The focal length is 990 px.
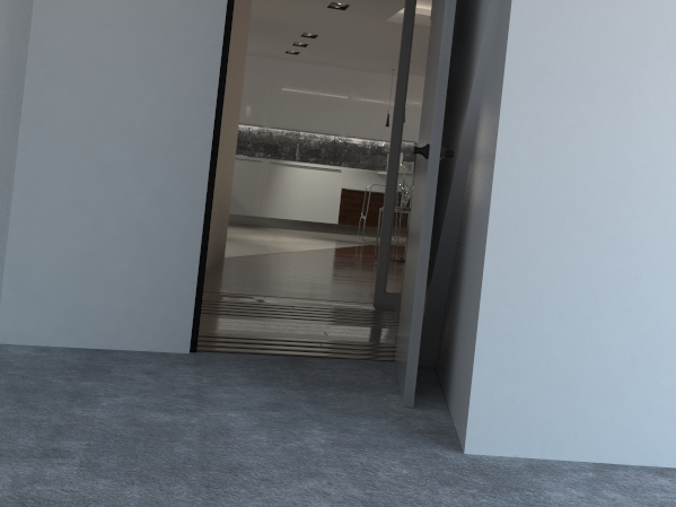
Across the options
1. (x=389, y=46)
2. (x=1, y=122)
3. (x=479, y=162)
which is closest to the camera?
(x=479, y=162)

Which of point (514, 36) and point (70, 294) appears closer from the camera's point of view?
point (514, 36)

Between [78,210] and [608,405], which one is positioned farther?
[78,210]

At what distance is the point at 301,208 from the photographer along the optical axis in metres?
14.9

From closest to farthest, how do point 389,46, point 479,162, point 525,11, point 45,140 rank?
point 525,11 → point 479,162 → point 45,140 → point 389,46

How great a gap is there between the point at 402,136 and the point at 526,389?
152 inches

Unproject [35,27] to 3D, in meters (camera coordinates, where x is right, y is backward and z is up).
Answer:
(-1.24, -4.29, 0.94)

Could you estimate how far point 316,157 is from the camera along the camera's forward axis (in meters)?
15.5

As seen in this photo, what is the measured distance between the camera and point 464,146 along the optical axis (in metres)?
3.87

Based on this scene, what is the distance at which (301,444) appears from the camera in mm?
3156

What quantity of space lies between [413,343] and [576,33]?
133 centimetres

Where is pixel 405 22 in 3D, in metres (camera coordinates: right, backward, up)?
(0.46, -6.72, 1.58)

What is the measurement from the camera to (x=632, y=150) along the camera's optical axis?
3.10 metres

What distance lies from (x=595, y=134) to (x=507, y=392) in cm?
87

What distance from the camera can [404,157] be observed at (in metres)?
6.82

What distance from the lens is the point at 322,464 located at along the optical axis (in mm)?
2952

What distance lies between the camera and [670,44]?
3.07 metres

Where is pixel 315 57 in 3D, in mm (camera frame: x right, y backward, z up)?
(-315, -14109, 2777)

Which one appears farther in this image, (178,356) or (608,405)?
(178,356)

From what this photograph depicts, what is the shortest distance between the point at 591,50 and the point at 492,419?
122 cm

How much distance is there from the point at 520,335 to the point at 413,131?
12.6ft

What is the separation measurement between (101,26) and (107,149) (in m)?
0.52

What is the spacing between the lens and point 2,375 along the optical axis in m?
3.81
